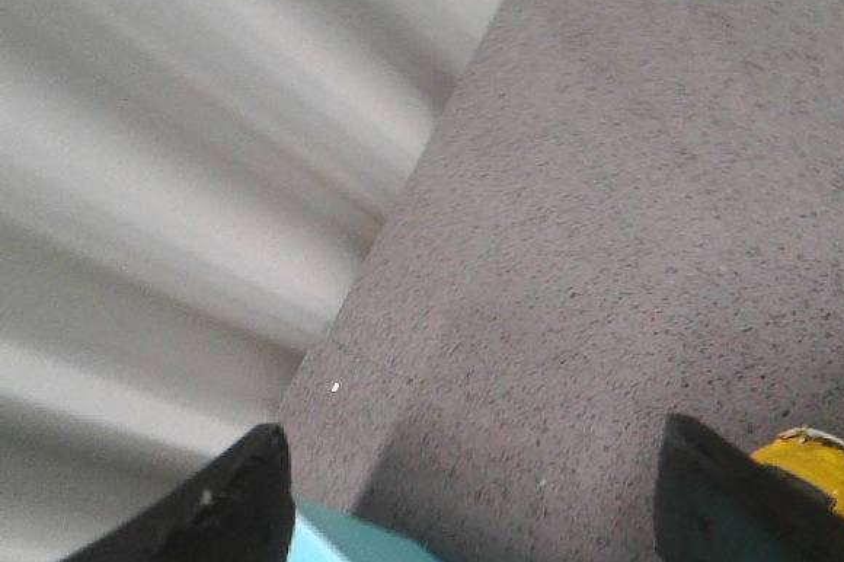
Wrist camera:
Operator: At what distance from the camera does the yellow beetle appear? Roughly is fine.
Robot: Roughly 238 mm
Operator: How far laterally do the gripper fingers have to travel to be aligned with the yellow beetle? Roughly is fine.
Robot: 120 mm to the right
